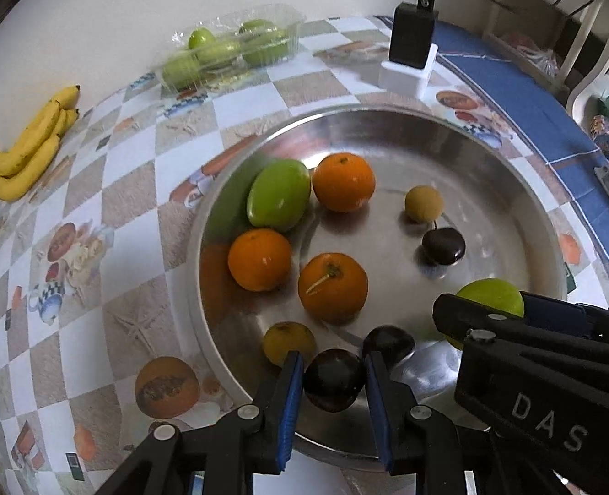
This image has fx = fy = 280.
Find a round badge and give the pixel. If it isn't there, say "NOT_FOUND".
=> NOT_FOUND
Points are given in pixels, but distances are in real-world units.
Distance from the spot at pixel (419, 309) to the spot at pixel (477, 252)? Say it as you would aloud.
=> six centimetres
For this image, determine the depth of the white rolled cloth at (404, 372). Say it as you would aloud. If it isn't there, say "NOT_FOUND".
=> NOT_FOUND
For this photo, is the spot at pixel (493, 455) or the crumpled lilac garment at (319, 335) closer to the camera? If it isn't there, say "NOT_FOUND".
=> NOT_FOUND
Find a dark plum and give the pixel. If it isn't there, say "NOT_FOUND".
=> (333, 386)
